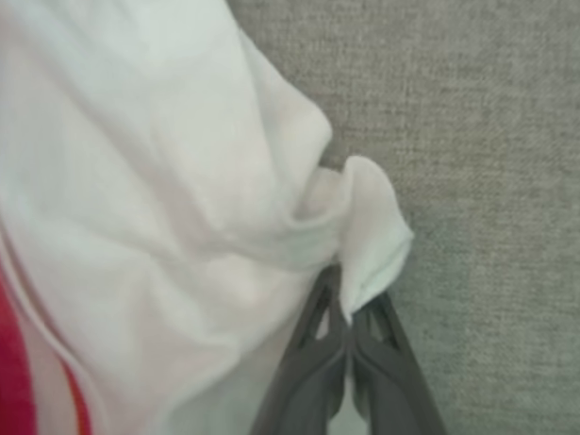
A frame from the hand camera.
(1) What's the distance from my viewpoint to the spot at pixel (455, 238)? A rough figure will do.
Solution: 9 cm.
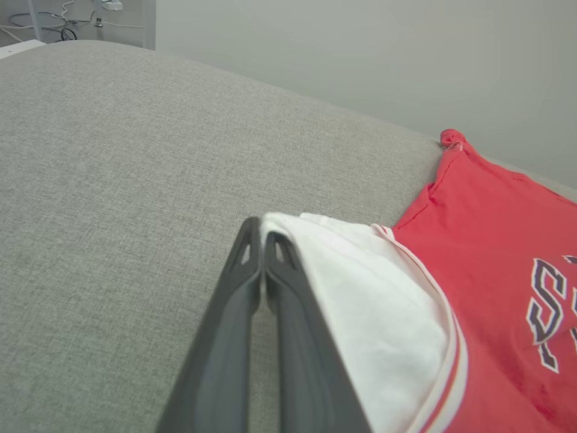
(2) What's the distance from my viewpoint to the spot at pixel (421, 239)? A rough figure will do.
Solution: 23 cm.
